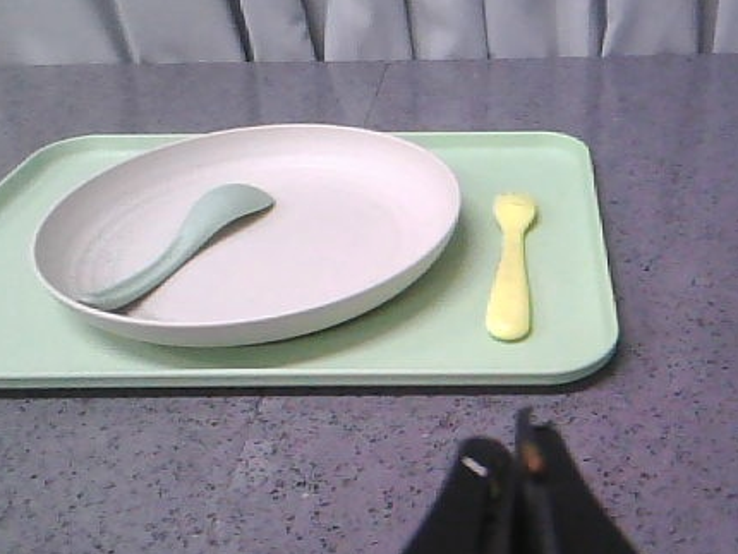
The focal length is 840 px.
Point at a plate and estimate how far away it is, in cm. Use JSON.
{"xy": [361, 218], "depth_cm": 50.9}
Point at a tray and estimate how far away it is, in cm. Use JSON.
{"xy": [18, 340], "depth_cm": 41.9}
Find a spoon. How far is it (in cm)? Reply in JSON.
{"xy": [235, 201], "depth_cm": 50.2}
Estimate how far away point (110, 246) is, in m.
0.479
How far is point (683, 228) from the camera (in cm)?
50.4
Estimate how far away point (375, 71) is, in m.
0.759
